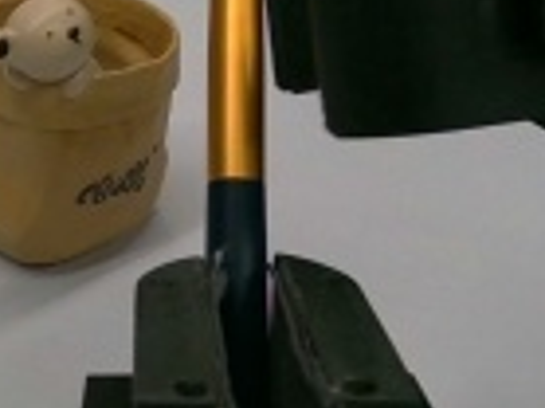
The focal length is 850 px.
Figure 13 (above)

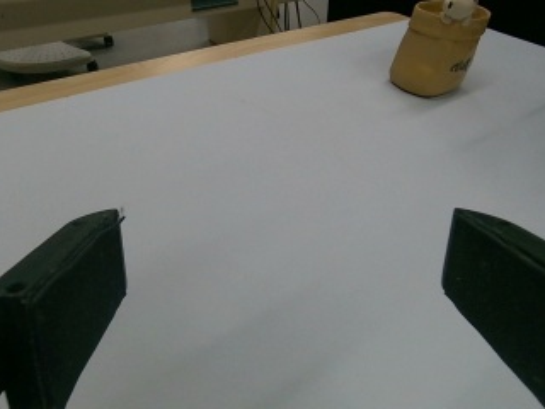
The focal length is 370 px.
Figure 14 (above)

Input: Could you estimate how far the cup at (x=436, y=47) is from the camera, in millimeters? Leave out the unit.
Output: 372
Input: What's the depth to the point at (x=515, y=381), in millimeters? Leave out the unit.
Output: 188
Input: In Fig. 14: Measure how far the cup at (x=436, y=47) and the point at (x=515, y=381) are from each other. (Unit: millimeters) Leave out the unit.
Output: 305
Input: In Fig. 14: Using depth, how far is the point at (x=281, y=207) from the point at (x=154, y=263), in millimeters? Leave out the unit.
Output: 97
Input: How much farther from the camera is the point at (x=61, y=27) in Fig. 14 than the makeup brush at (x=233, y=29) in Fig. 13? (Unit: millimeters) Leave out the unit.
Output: 1126
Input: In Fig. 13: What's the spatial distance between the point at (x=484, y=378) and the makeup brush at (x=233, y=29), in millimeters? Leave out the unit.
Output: 241
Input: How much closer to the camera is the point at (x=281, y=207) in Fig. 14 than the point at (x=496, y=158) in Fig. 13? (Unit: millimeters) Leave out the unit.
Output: 162
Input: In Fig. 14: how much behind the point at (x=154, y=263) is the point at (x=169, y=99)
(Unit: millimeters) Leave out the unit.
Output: 150
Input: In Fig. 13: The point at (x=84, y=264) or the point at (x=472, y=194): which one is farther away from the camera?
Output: point at (x=472, y=194)
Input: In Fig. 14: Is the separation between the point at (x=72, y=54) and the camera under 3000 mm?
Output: Yes.
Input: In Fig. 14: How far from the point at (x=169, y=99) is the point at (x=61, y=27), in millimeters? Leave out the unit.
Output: 1168
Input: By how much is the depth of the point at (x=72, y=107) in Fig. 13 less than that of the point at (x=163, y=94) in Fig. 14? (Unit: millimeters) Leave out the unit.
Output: 108
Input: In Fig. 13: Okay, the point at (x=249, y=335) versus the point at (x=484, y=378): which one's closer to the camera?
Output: point at (x=249, y=335)
